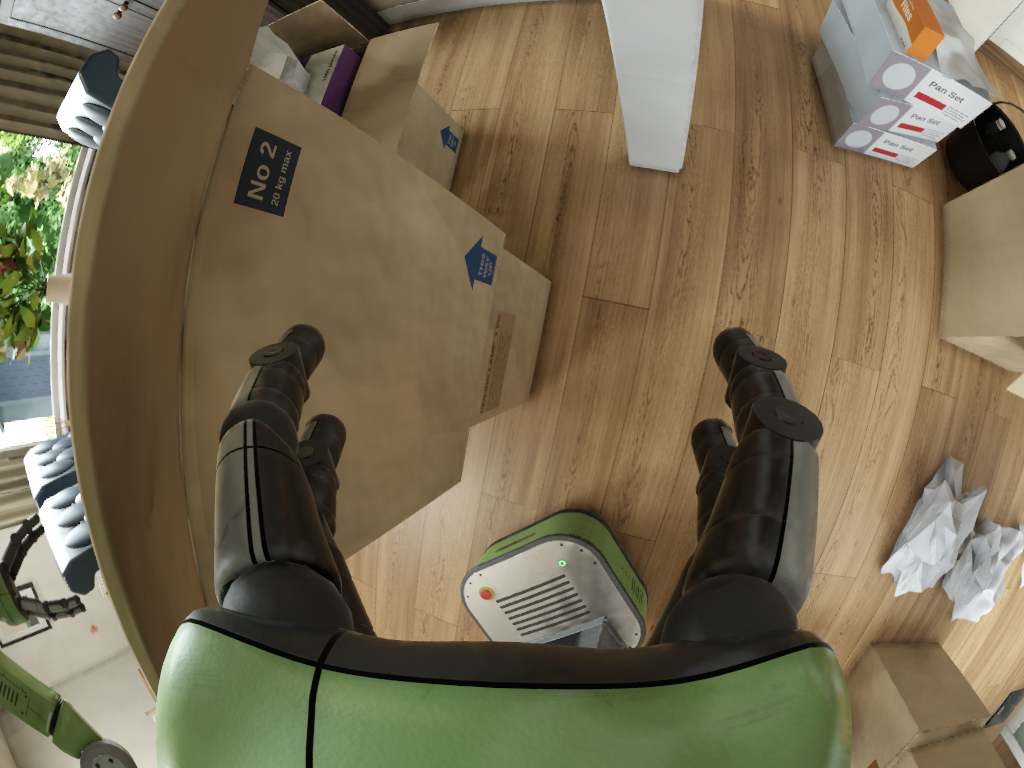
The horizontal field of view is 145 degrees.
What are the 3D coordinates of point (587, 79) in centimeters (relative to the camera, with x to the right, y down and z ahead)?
(24.9, -100.3, 105.5)

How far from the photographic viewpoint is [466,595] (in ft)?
3.480

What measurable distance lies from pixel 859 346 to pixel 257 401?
134.9 cm

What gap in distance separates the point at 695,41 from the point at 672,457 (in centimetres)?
102.3

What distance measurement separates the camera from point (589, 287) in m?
1.128

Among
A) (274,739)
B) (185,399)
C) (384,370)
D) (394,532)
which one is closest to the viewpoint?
(274,739)

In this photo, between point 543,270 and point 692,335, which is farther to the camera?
point 543,270

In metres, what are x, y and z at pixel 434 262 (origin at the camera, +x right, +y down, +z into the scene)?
(-0.101, -0.158, 0.503)

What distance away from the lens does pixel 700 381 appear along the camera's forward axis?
105.1 centimetres

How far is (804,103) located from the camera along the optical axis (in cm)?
83.5

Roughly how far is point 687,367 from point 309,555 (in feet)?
3.740

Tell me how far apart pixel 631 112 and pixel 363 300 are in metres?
0.770

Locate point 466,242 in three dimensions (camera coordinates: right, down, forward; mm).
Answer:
(-67, -209, 571)

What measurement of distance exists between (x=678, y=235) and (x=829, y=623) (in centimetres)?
142.2

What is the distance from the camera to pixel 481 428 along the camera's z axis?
1.271 meters

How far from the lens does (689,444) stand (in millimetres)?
1074

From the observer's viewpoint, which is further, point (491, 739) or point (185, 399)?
point (185, 399)

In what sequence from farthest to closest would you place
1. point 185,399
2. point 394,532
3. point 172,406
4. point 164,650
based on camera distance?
1. point 394,532
2. point 185,399
3. point 172,406
4. point 164,650

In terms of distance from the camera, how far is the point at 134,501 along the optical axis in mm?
71

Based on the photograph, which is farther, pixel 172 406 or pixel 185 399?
pixel 185 399

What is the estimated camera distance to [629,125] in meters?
0.813

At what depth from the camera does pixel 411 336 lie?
0.495 m

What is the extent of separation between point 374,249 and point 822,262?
1182mm
